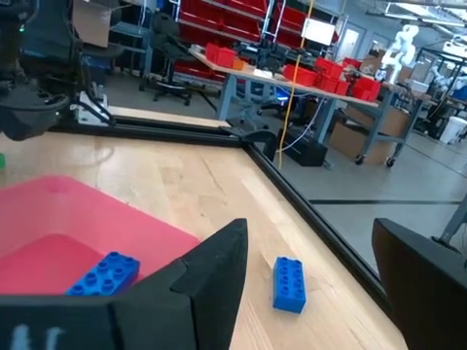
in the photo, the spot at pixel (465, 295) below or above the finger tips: below
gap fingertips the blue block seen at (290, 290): 25.2 cm
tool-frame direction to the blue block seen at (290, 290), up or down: down
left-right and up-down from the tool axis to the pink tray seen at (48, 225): 25.3 cm to the left, then 10.6 cm down
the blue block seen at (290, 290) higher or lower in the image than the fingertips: lower
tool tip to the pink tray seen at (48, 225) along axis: 19.1 cm
